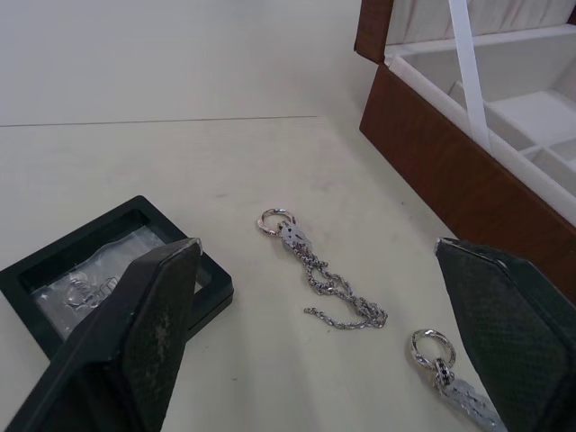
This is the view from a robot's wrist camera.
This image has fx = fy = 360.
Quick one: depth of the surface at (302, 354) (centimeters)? 15.2 cm, roughly.
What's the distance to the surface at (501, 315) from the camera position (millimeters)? It's 72 mm away.
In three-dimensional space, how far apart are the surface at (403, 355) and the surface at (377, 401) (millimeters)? approx 25 mm
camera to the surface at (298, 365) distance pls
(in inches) 5.9 in or so.
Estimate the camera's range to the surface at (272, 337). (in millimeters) Depth: 156 mm.
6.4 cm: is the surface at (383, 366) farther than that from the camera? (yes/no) yes
